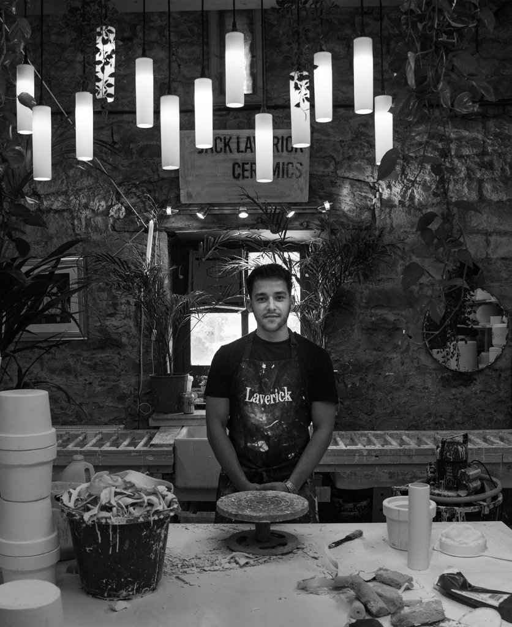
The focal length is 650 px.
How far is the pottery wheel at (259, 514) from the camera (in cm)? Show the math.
Endpoints: (216, 508), (307, 508)
Physical size ≈ 28.5 cm
Size in the image = 307 − 216 = 91 px
Depth = focal length × physical size ÷ size in the image = 650 × 28.5 ÷ 91 = 203.6 cm
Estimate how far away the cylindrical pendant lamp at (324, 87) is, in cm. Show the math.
Endpoints: (322, 51), (323, 122)
Physical size ≈ 32.6 cm
Size in the image = √((323 − 322)² + (122 − 51)²) = 71 px
Depth = focal length × physical size ÷ size in the image = 650 × 32.6 ÷ 71 = 298.5 cm
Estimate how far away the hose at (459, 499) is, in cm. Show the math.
Endpoints: (416, 482), (494, 477)
Physical size ≈ 34.3 cm
Size in the image = √((494 − 416)² + (482 − 477)²) = 78 px
Depth = focal length × physical size ÷ size in the image = 650 × 34.3 ÷ 78 = 285.8 cm
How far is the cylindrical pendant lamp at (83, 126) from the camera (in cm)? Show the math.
Endpoints: (84, 91), (84, 160)
Physical size ≈ 33.6 cm
Size in the image = 160 − 91 = 69 px
Depth = focal length × physical size ÷ size in the image = 650 × 33.6 ÷ 69 = 316.5 cm
